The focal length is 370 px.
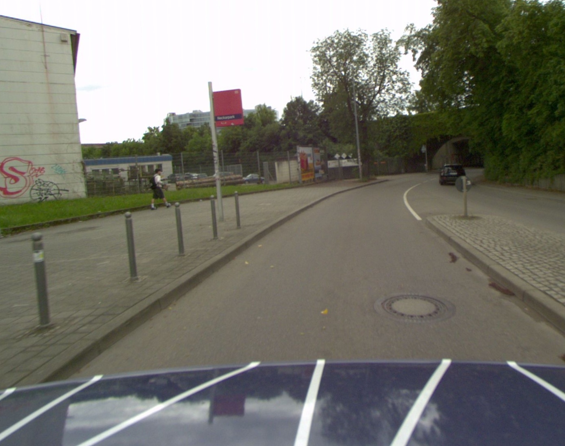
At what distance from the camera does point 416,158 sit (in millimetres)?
51166

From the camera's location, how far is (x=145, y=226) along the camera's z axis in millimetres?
12661

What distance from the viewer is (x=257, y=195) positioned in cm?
2211

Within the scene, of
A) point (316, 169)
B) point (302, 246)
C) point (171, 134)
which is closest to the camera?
point (302, 246)

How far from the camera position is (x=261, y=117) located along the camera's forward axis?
62400 millimetres

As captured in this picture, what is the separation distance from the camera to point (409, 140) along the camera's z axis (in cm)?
4854

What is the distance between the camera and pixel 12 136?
61.1ft

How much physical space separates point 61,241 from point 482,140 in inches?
1004

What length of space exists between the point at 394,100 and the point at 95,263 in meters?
31.4

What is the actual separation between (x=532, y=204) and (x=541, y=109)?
5.09 m

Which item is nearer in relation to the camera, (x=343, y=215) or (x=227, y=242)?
(x=227, y=242)

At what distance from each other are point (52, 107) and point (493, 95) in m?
24.4

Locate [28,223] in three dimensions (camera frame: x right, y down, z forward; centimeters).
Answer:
(-845, -8, 1370)

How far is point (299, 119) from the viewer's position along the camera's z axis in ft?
169

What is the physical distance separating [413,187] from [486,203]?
11222 mm

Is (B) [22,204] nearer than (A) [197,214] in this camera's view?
No

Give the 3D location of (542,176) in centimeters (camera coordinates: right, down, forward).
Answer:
(1313, -230, 1723)

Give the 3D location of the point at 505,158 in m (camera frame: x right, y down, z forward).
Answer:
(15.16, -4.27, 23.30)

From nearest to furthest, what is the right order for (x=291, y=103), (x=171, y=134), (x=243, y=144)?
(x=291, y=103), (x=243, y=144), (x=171, y=134)

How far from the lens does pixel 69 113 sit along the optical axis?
1949 centimetres

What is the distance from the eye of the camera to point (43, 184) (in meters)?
19.4

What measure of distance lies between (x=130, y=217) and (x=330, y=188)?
542 inches

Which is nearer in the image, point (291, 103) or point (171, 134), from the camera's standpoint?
point (291, 103)
